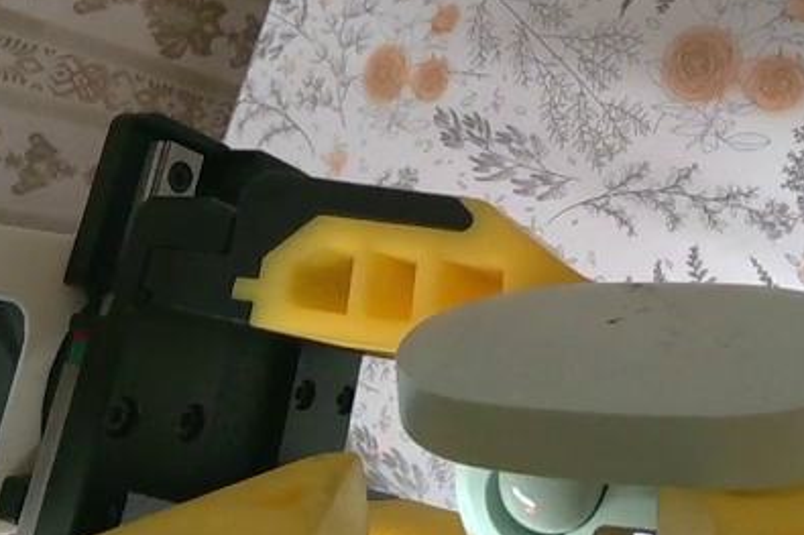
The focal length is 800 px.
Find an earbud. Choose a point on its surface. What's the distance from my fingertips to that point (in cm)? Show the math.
Where the fingertips would meet: pixel (512, 487), depth ≈ 9.3 cm
Earbud: pixel (548, 505), depth ≈ 10.8 cm
Forward = object depth - fingertip depth = 10.8 - 9.3 = 1.5 cm
Right of the fingertips ≈ 0.5 cm
Down from the fingertips ≈ 0.8 cm
Straight-line distance = √(forward² + right² + down²) = √(1.5² + 0.5² + 0.8²) = 1.8 cm
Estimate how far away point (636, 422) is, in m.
0.078
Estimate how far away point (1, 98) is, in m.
0.557
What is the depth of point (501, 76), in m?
0.473
